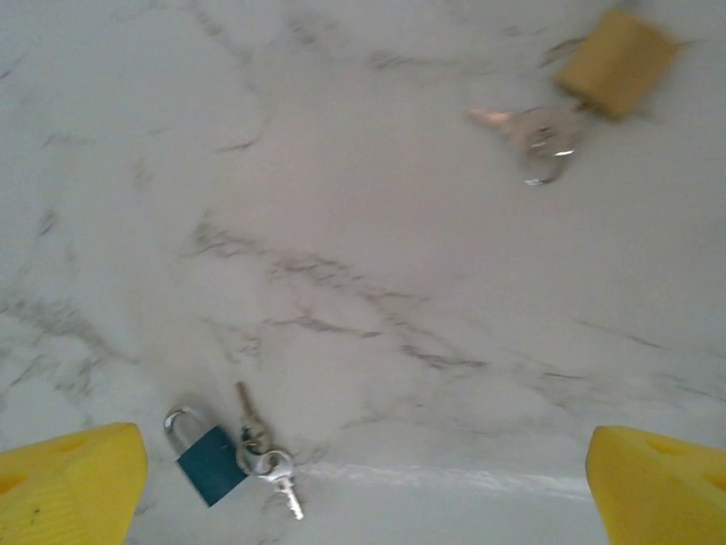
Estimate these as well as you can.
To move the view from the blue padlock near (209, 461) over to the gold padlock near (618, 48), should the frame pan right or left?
right
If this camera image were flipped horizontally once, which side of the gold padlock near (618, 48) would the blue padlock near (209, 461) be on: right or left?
right
